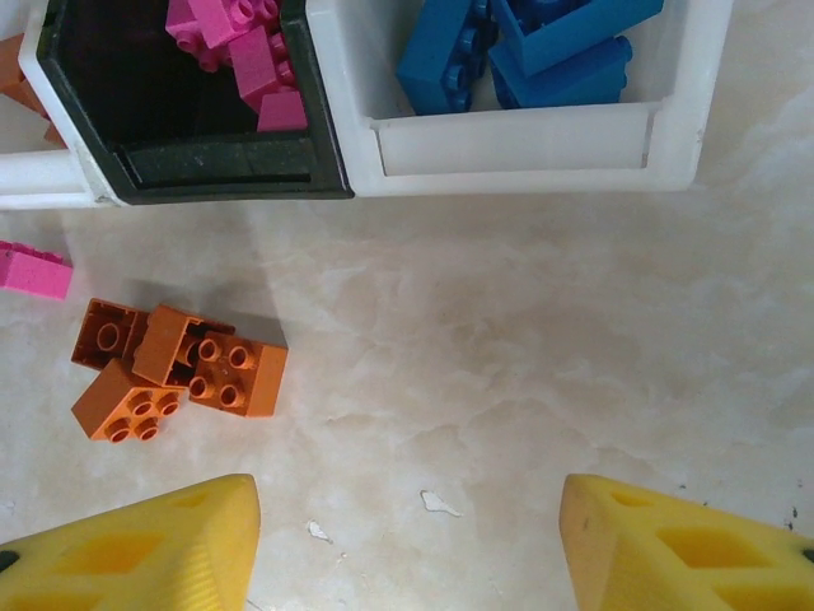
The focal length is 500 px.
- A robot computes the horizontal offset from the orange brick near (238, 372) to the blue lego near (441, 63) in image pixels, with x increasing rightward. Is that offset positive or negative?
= positive
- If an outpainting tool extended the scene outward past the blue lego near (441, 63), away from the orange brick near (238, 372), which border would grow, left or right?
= right
